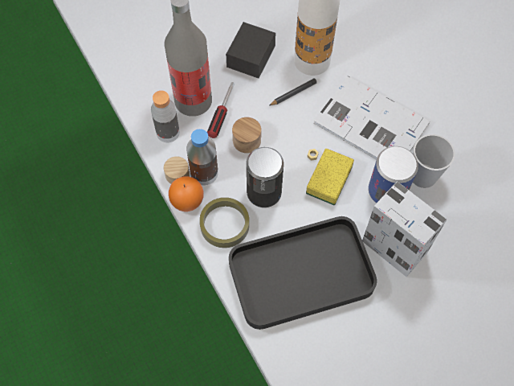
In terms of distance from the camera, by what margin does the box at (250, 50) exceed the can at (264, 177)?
21 cm.

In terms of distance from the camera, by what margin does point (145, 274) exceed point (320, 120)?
69 cm.

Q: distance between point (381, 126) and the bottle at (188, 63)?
roughly 40 cm

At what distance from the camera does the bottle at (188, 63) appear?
I'd estimate 130 cm.

